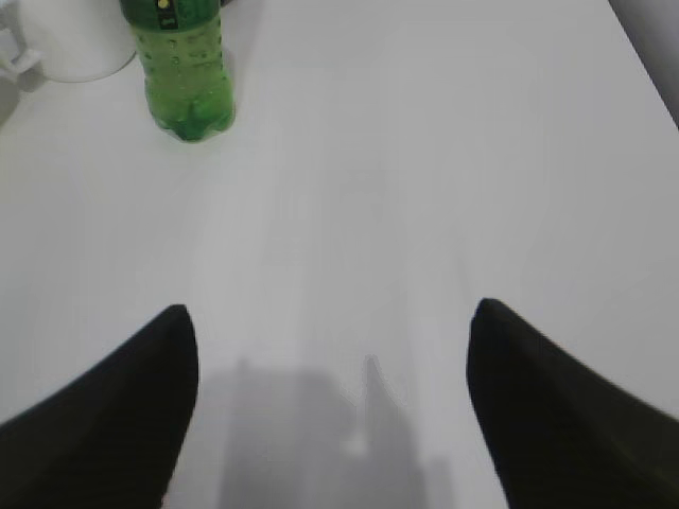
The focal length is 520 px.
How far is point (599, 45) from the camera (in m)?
0.44
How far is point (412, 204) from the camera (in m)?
0.34
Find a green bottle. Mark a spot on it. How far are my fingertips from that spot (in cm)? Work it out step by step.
Where the fingertips would meet: pixel (336, 344), depth ~ 12.1 cm
Green bottle: pixel (177, 32), depth ~ 28.3 cm
Ahead = object depth - fingertip depth = 28.3 - 12.1 = 16.2 cm
Right of the fingertips ~ -8.7 cm
Down from the fingertips ~ -13.5 cm
Straight-line distance = sqrt(ahead**2 + right**2 + down**2) = sqrt(16.2**2 + (-8.7)**2 + (-13.5)**2) = 22.8 cm
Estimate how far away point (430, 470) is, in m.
0.25
